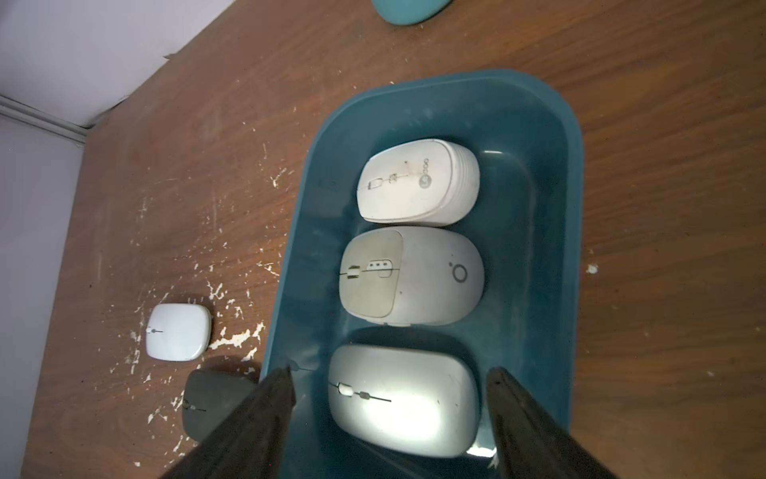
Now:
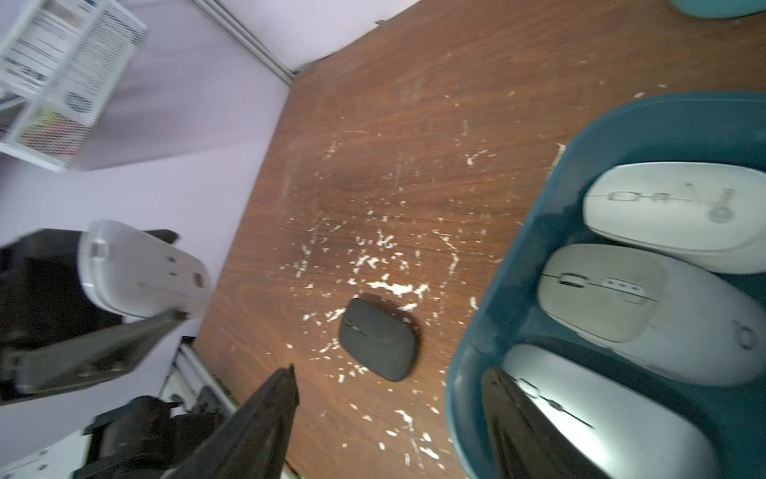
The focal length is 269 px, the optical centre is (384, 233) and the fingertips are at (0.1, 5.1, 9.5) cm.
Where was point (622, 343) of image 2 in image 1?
[387, 315]
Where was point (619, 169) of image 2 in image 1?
[371, 160]
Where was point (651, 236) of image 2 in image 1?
[396, 212]
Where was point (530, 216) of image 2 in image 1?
[292, 226]
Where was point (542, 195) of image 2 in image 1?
[299, 205]
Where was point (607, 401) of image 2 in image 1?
[396, 371]
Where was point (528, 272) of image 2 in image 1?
[327, 277]
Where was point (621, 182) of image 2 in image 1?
[372, 172]
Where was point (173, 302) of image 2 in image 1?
out of view
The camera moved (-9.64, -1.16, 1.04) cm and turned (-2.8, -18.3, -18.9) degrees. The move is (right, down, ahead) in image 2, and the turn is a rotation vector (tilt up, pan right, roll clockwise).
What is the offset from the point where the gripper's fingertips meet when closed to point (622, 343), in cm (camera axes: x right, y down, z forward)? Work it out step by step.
Same point in image 1: (387, 315)
Lens distortion: small
Without the rotation = (387, 315) rotated by (2.8, 18.3, 18.9) degrees = (448, 315)
Shift in x = 448 − 622 = -174 px
Pixels from centre = 448 − 384 = 64 px
Depth = (focal length × move right − pixels from centre × move ahead) ÷ shift = (269 × (-9.64) − 64 × 1.04) ÷ (-174) = (-2593.16 − 66.56) ÷ (-174) = -2659.72 ÷ (-174) = 15.3 cm
Right of the camera ≈ 13.6 cm
Down from the camera ≈ 5.9 cm
Offset = (right, down, depth) − fingertips = (13.6, 5.9, 15.3) − (0.1, 5.1, 9.5) = (13.5, 0.8, 5.8) cm
Would the fingertips close on that exact spot? no
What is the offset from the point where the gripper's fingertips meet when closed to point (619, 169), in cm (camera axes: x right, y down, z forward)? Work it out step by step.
Same point in image 1: (371, 160)
Lens distortion: small
Without the rotation = (371, 160) rotated by (2.8, 18.3, 18.9) degrees = (487, 156)
Shift in x = 487 − 619 = -132 px
Pixels from centre = 487 − 384 = 103 px
Depth = (focal length × move right − pixels from centre × move ahead) ÷ shift = (269 × (-9.64) − 103 × 1.04) ÷ (-132) = (-2593.16 − 107.12) ÷ (-132) = -2700.28 ÷ (-132) = 20.5 cm
Right of the camera ≈ 18.0 cm
Down from the camera ≈ -4.5 cm
Offset = (right, down, depth) − fingertips = (18.0, -4.5, 20.5) − (0.1, 5.1, 9.5) = (17.9, -9.6, 11.0) cm
Would the fingertips close on that exact spot? no
